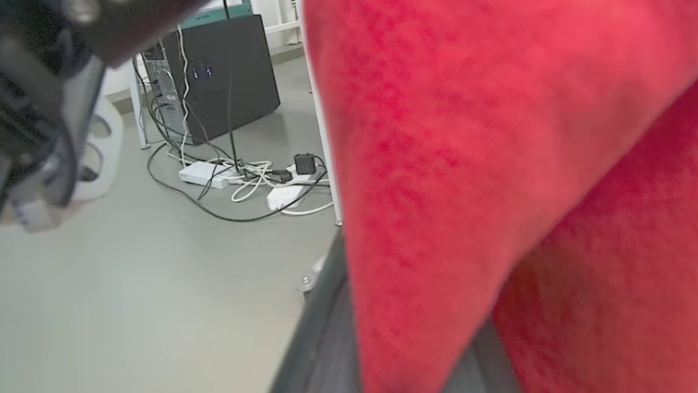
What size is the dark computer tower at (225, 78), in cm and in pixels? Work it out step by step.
Physical size ≈ 48.1 cm
Opposite edges: (208, 22), (240, 125)
Size in pixels = sqrt((240 - 208)^2 + (125 - 22)^2) = 108 px
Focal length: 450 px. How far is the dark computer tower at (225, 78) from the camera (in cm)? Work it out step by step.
Distance = focal length * physical size / size in pixels = 450 * 48.1 / 108 = 200.4 cm
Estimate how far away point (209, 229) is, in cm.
122.3
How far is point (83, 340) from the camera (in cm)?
87.3
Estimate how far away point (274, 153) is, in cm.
177.0
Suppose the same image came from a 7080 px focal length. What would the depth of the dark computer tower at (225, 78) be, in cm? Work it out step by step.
Distance = focal length * physical size / size in pixels = 7080 * 48.1 / 108 = 3153.2 cm
